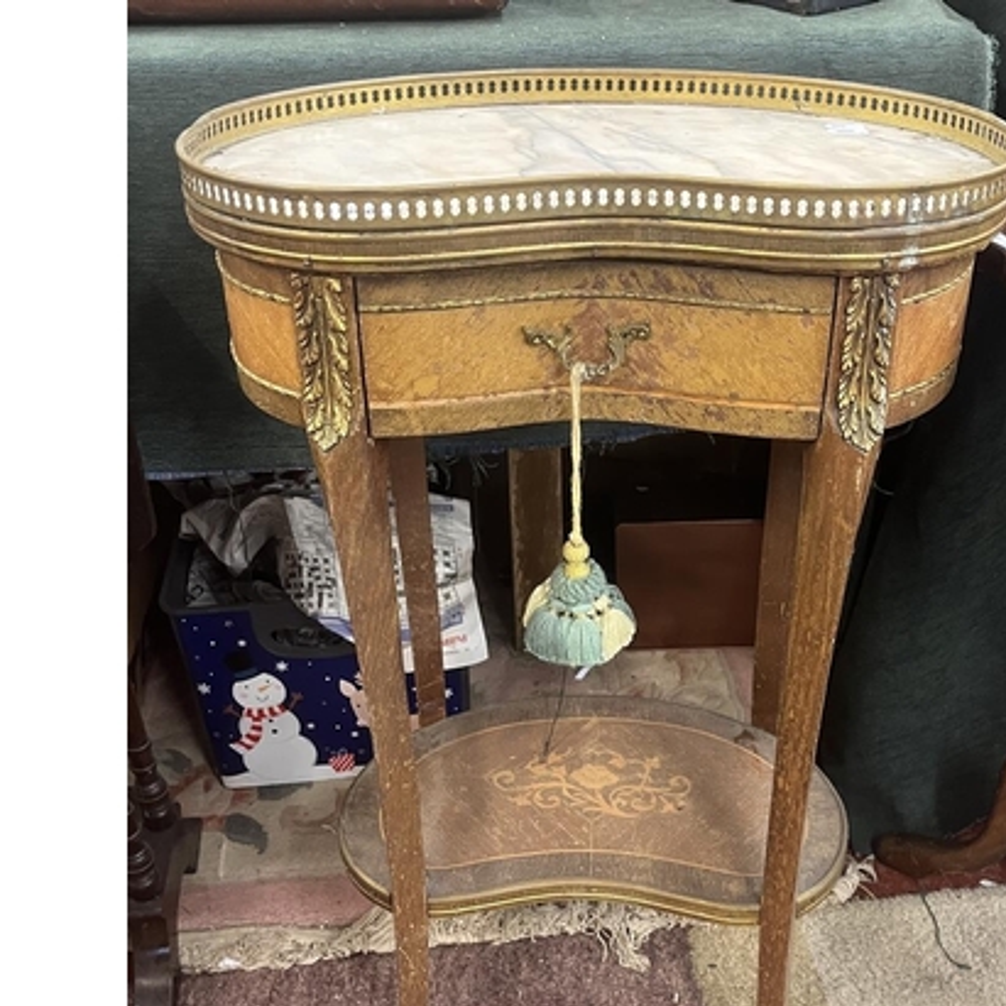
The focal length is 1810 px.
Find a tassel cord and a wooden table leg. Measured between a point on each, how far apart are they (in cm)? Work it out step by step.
Tassel cord: pixel (576, 451), depth: about 123.8 cm
Wooden table leg: pixel (375, 642), depth: about 130.8 cm
Difference across the image: about 19.7 cm
Depth difference = 130.8 - 123.8 = 7.0 cm
Distance = sqrt(difference across the image^2 + depth difference^2) = sqrt(19.7^2 + 7.0^2) = 20.9 cm
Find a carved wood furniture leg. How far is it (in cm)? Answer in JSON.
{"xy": [816, 644], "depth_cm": 129.7}
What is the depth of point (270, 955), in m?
1.707
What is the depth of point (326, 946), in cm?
171.9
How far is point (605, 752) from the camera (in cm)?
166.4
